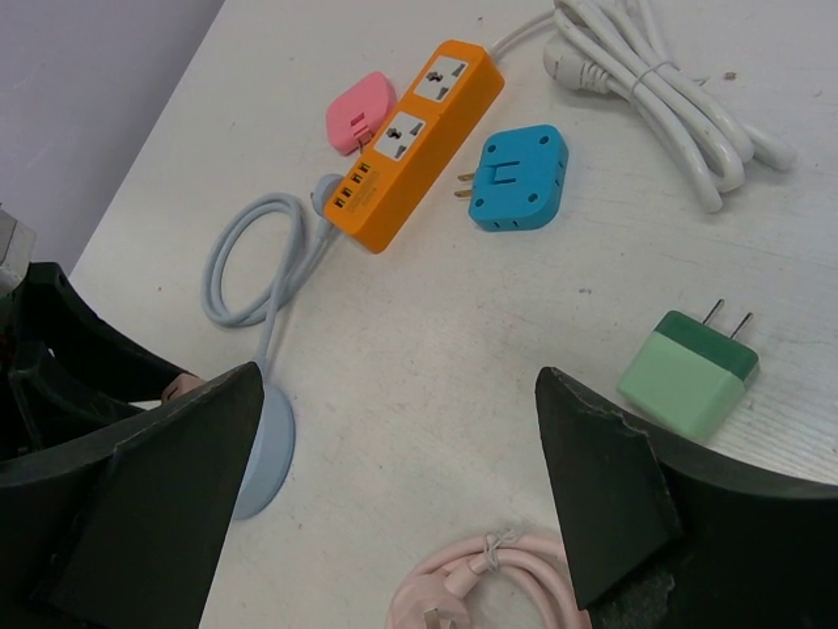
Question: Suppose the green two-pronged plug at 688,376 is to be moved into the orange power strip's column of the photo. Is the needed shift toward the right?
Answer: no

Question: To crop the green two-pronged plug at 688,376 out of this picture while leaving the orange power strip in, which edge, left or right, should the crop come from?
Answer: right

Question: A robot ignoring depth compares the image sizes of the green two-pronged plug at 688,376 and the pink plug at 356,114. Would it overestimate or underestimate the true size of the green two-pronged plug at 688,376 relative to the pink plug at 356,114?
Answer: overestimate

